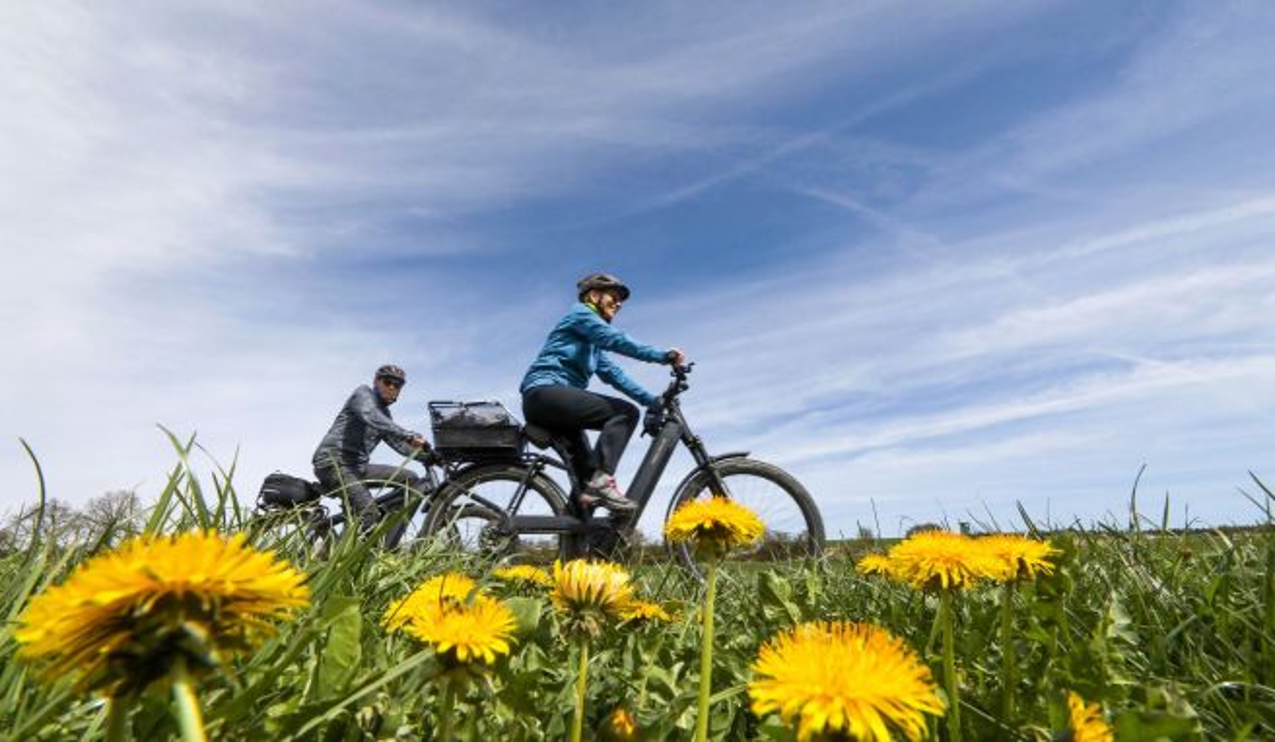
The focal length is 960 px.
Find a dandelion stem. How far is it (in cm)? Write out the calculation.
Position in the image: (1007, 651)
Edge pixels: (1007, 723), (1009, 579)
Span in the image = sqrt((1009 - 1007)^2 + (723 - 579)^2) = 144 px
Real span: about 6.0 cm
Distance from the camera = focal length * real span / span in the image = 960 * 6.0 / 144 = 40.0 cm
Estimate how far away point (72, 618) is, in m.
0.30
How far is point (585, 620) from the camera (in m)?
0.39
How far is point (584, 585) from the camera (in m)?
0.39
